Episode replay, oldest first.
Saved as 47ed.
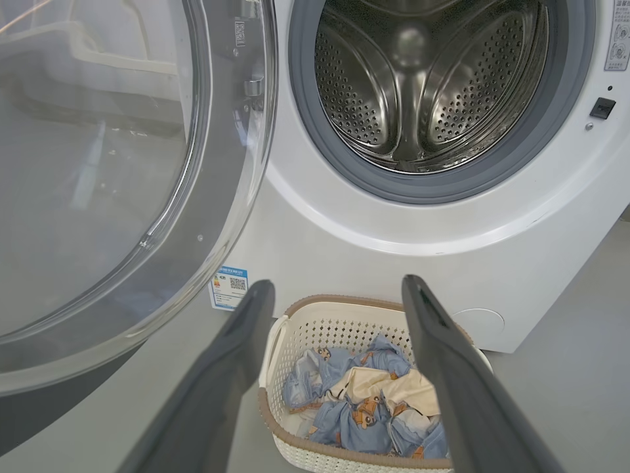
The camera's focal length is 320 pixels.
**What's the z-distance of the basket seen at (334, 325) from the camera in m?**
0.510 m

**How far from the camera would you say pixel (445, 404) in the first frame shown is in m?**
0.068 m

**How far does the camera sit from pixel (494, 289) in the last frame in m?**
0.468 m

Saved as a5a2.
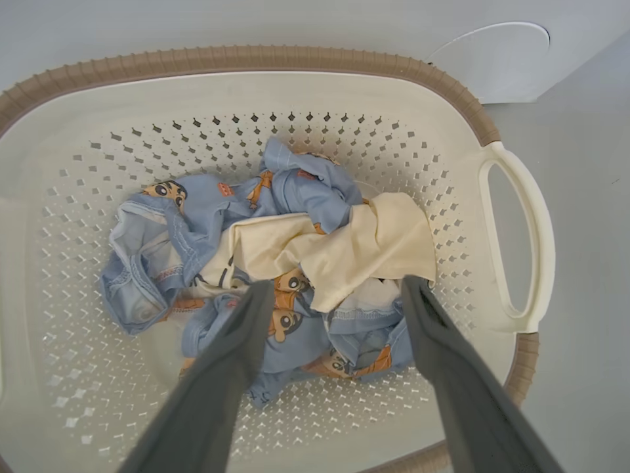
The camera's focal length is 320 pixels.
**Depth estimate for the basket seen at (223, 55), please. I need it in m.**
0.176 m

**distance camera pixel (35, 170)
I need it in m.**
0.175 m

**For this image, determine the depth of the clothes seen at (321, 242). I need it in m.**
0.218 m

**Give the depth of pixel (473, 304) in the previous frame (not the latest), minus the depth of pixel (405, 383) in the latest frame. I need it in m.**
0.275 m

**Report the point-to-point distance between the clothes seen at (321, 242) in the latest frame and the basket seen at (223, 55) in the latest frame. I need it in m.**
0.123 m

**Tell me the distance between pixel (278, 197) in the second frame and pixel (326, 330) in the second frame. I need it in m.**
0.101 m

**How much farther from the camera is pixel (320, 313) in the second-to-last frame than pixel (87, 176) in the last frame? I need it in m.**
0.290 m

